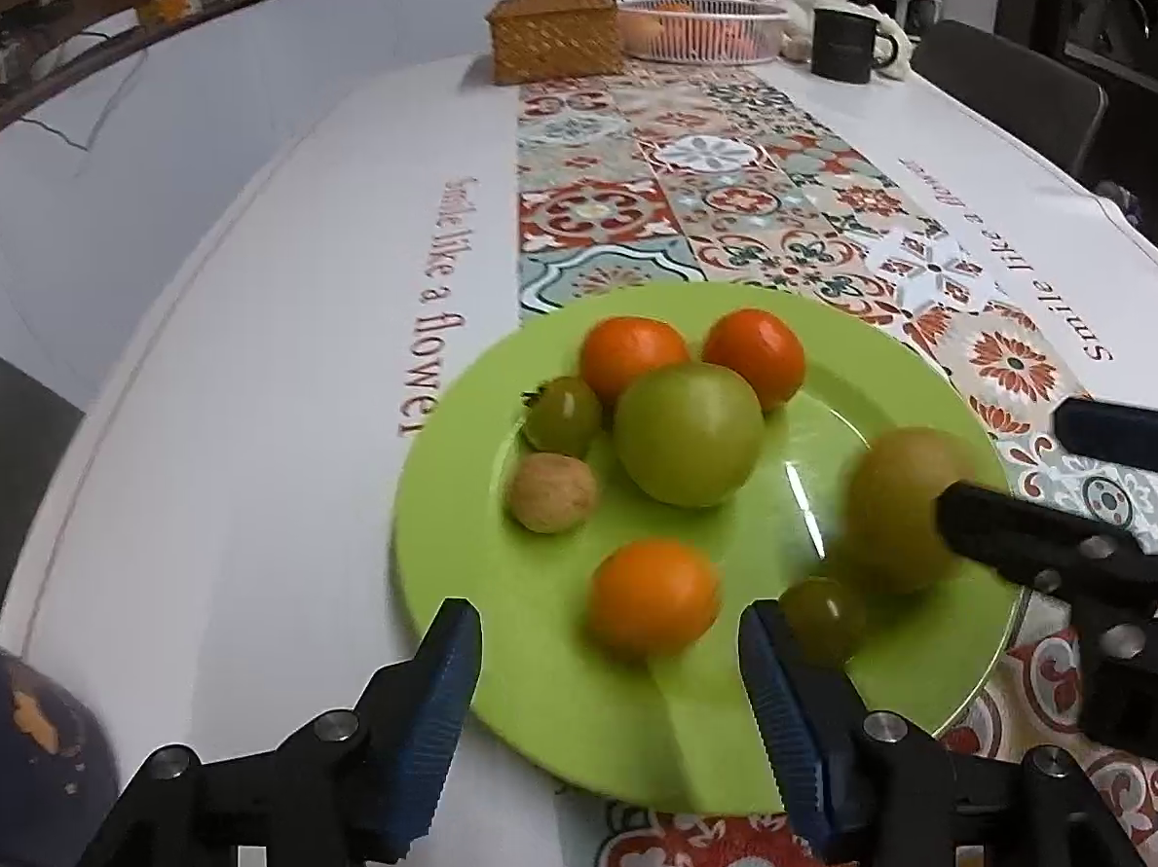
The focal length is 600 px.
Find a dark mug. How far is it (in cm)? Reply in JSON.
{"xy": [846, 39], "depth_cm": 57.2}
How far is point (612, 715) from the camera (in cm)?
15.1
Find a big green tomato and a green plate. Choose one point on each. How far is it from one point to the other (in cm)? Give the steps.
Big green tomato: at (690, 425), depth: about 17.6 cm
Green plate: at (667, 733), depth: about 14.7 cm
Offset across the image: about 8.3 cm
Depth offset = 17.6 - 14.7 = 2.9 cm
Total distance = sqrt(offset across the image^2 + depth offset^2) = sqrt(8.3^2 + 2.9^2) = 8.8 cm
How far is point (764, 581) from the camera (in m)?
0.187
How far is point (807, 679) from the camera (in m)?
0.088
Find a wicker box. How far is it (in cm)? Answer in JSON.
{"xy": [554, 34], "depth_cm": 57.1}
